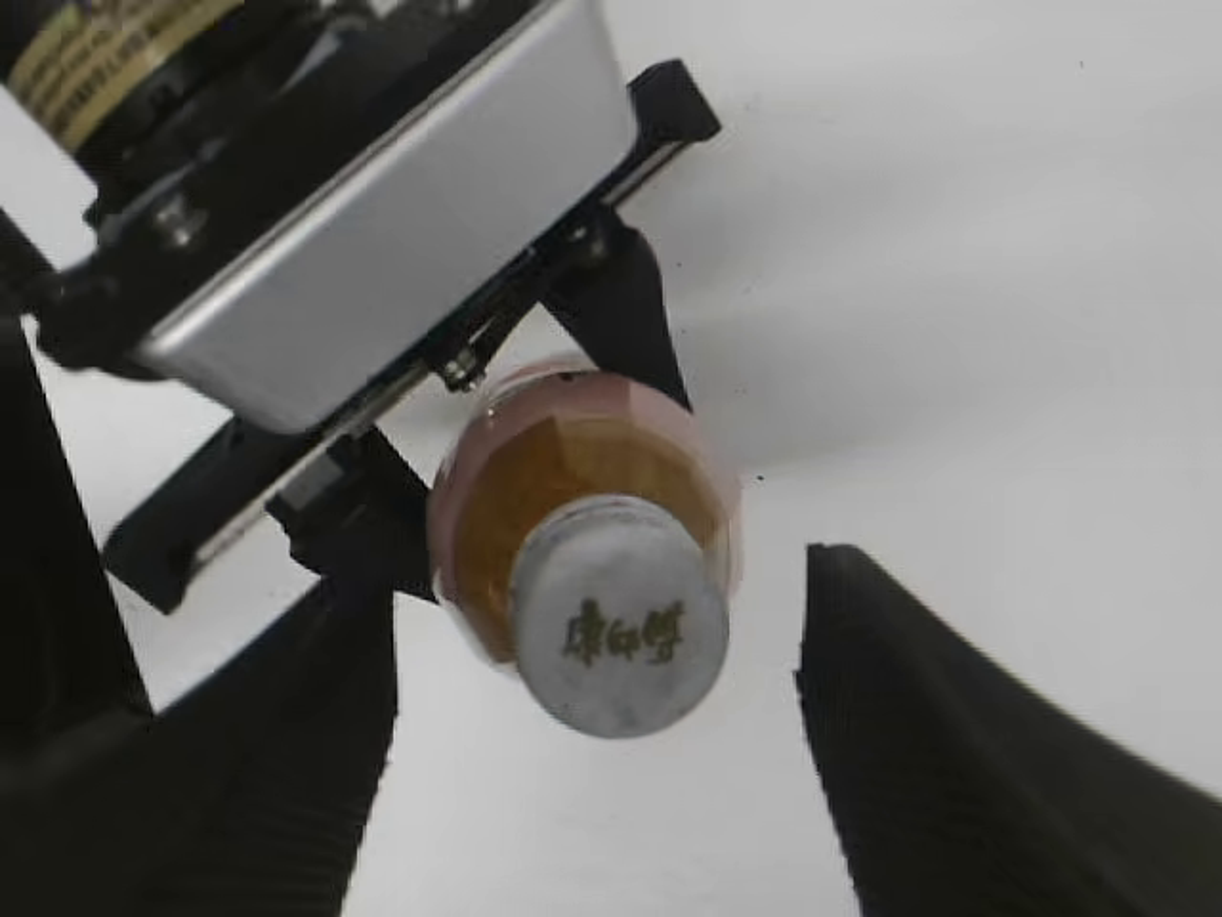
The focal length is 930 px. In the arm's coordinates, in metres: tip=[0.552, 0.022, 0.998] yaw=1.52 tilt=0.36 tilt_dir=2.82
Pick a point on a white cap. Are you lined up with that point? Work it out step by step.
White cap: pixel (621, 618)
Where the gripper would land: (606, 620)
Gap right in the picture ≈ 0.000 m
Gap up in the picture ≈ 0.006 m
Picture right, in the arm's axes = (cos(yaw), sin(yaw)) = (cos(1.52), sin(1.52)) = (0.051, 0.999)
Picture up, in the arm's axes = (-sin(yaw), cos(yaw)) = (-0.999, 0.051)
Move = gap right * picture right + gap up * picture up = 0.000 * (0.051, 0.999) + 0.006 * (-0.999, 0.051) = (-0.006, 0.000) m
Goal = tip + move = (0.552, 0.022) + (-0.006, 0.000) = (0.546, 0.022) m
Length of the move = sqrt((-0.006)^2 + 0.000^2) = 0.006 m
Lined up (within 0.02 m)? 0.006 < 0.02, so yes
